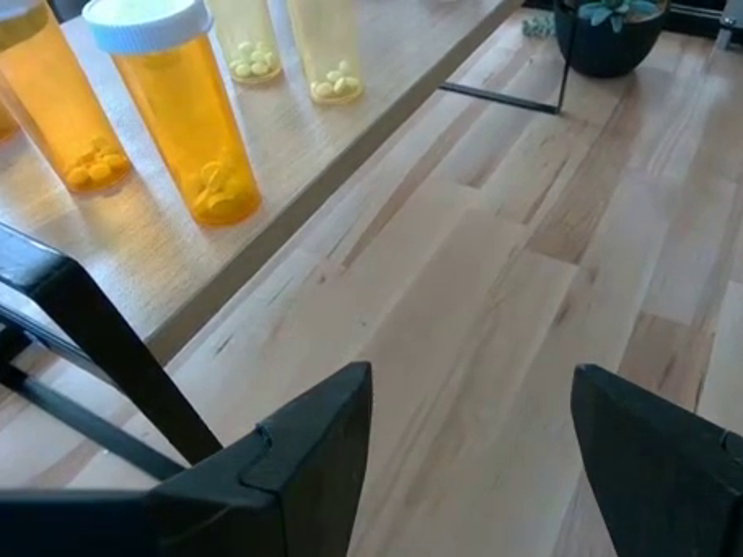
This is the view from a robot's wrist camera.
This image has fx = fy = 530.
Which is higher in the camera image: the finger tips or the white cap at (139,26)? The white cap at (139,26) is higher in the camera image.
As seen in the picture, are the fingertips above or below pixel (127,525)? The fingertips appear above pixel (127,525) in the picture.
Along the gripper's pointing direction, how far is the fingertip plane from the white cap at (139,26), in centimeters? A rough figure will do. The forward offset of the white cap at (139,26) from the gripper's fingertips along the gripper's pointing direction is 5 cm.
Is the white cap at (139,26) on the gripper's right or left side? To grasp the white cap at (139,26), the jaws have to slide left.
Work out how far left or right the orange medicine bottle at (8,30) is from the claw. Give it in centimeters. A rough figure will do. The lateral offset of the orange medicine bottle at (8,30) from the gripper fingertips is 13 cm left.
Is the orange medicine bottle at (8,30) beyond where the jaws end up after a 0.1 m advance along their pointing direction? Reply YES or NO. NO
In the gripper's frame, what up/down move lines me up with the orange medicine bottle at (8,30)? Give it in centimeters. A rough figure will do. In the gripper frame, the vertical correction needed to align with the orange medicine bottle at (8,30) is 8 cm up.
